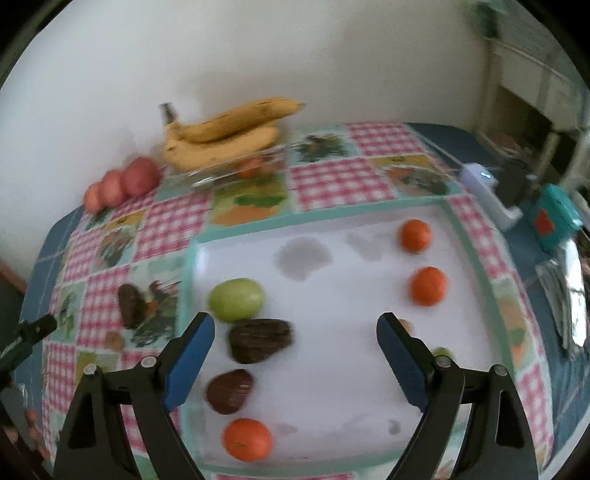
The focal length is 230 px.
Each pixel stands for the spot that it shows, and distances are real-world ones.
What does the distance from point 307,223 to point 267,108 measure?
0.586 ft

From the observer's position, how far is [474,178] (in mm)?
242

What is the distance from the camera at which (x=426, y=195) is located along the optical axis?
0.247 meters

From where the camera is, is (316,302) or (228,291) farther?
(316,302)

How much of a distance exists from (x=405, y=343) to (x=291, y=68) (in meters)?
0.419

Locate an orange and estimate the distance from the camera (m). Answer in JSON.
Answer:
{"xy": [247, 439], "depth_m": 0.119}

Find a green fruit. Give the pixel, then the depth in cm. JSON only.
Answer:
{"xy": [236, 299], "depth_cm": 17.6}

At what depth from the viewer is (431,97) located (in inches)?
13.04

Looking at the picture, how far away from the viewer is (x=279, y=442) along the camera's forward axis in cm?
13.8

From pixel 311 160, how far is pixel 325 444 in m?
0.358

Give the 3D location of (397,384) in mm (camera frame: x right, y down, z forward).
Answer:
(86, 108, 152)

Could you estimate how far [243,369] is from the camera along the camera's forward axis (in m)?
0.163

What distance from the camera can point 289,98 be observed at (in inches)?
13.44

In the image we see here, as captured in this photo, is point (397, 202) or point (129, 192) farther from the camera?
point (129, 192)

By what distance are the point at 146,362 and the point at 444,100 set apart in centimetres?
60.4

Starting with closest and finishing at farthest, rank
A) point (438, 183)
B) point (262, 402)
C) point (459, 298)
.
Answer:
1. point (262, 402)
2. point (459, 298)
3. point (438, 183)

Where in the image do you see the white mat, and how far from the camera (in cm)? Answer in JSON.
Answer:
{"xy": [343, 369], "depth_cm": 16.6}

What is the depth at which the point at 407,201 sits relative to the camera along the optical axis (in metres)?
0.215

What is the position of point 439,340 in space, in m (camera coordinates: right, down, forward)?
(0.132, 0.078, 0.163)

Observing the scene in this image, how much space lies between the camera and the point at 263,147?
0.281 meters
